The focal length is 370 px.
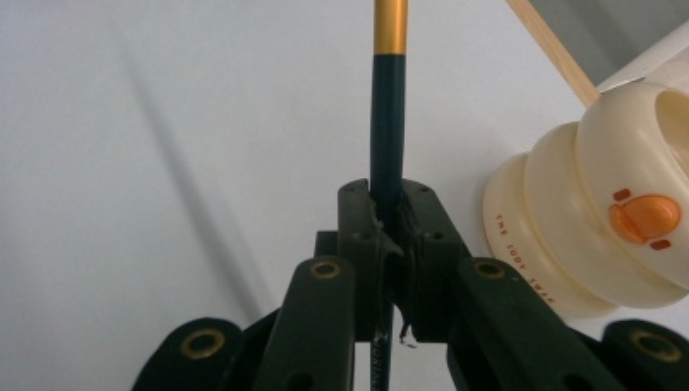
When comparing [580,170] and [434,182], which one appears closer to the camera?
[580,170]

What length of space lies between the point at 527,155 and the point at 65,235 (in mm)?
228

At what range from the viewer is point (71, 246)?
14.1cm

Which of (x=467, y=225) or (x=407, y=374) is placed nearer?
(x=407, y=374)

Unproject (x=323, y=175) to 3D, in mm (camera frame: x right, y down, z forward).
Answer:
(-11, -10, 197)

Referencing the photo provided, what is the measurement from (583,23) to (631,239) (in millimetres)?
1669

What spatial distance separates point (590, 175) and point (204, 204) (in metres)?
0.169

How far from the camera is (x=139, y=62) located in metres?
0.184

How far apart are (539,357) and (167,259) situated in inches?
5.56

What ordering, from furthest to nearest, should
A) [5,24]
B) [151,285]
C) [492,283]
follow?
[5,24], [151,285], [492,283]

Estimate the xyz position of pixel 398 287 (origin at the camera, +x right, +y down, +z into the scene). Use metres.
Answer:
(0.012, 0.021, 0.086)

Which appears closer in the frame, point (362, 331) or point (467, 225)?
point (362, 331)

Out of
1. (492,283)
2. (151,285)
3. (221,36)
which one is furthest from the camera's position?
(221,36)

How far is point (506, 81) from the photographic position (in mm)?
307

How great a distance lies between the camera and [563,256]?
17.8 cm

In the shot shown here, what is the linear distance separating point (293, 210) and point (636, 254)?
0.149 m

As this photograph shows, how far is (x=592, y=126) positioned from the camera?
16.4 centimetres

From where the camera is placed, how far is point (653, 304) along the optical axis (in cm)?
17.1

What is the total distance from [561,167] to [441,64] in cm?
13.9

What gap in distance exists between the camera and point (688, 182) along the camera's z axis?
139 mm

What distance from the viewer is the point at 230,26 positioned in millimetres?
217

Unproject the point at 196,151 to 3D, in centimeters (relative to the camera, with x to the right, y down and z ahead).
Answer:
(-7.0, -2.1, 17.6)

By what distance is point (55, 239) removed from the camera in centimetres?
14.0
